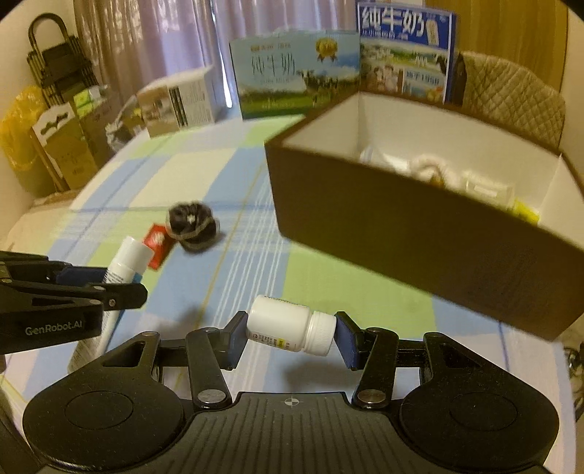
Imagine someone sliding the white bottle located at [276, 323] over to the box located at [442, 242]. Right or left, in the image?
Right
To get to the box located at [442, 242], which way along the depth axis does the white bottle move, closer to the camera or farther from it?
Farther
Is the white bottle more than 1 cm wide from edge to edge? Write 1 for yes and 0 for no.
1
with the white bottle as reference, is the box located at [442, 242] up or down in the image
Up
